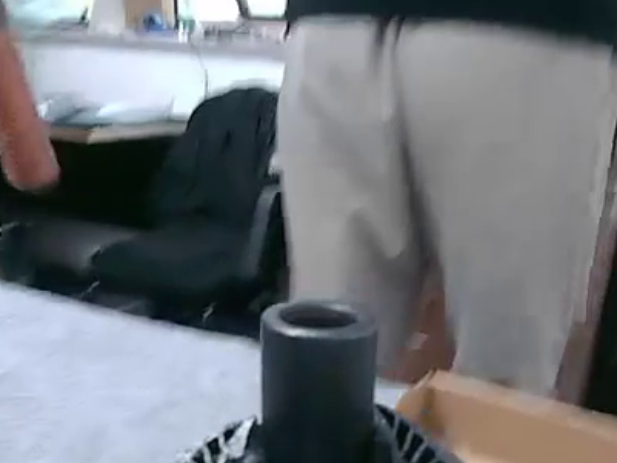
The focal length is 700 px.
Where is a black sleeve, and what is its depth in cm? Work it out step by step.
Pixel: (317, 417)
Endpoints: (259, 417), (373, 419)
Span in pixels = √((373 − 259)² + (419 − 417)²) = 114 px
Actual span ≈ 1.9 cm
Depth = focal length × actual span ÷ span in pixels = 700 × 1.9 ÷ 114 = 11.7 cm
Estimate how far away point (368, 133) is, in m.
0.60
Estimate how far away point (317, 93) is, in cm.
60.3
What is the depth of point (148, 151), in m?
1.91
